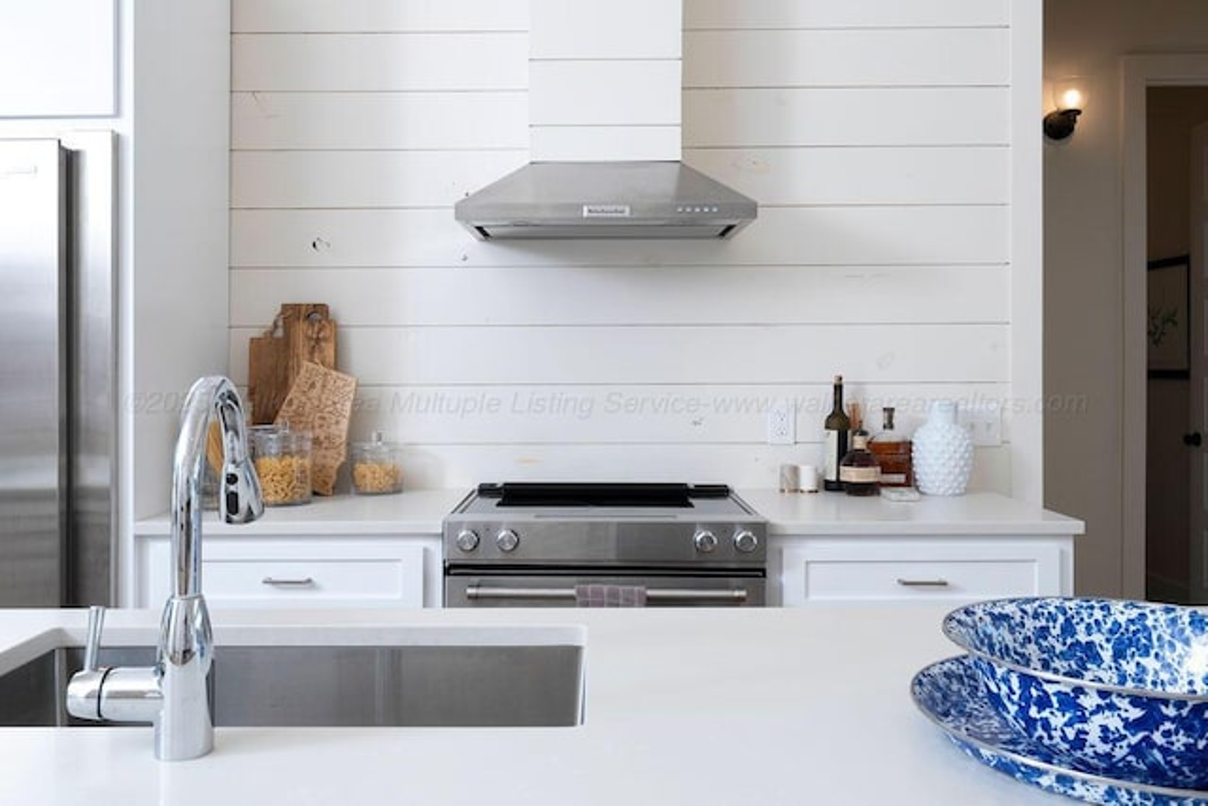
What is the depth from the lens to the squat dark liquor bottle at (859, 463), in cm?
244.9
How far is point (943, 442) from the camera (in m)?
2.447
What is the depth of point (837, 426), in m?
2.531
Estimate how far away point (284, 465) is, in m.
2.250
